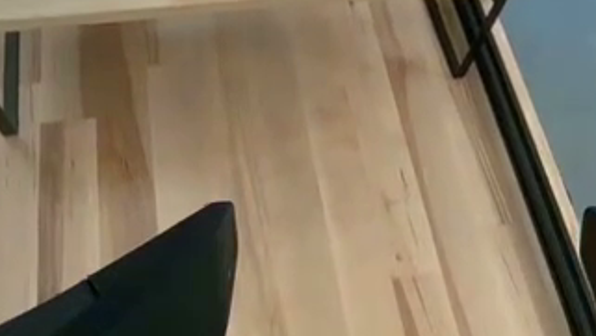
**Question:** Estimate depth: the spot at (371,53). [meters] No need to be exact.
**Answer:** Approximately 0.59 m

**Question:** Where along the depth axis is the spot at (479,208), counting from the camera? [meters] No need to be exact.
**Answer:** Approximately 0.53 m

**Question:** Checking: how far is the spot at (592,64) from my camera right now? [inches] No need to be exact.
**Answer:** Approximately 66 in

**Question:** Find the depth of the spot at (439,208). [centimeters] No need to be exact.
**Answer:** Approximately 53 cm

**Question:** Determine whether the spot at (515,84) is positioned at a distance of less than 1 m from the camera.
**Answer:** Yep

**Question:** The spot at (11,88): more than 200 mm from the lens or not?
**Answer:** Yep

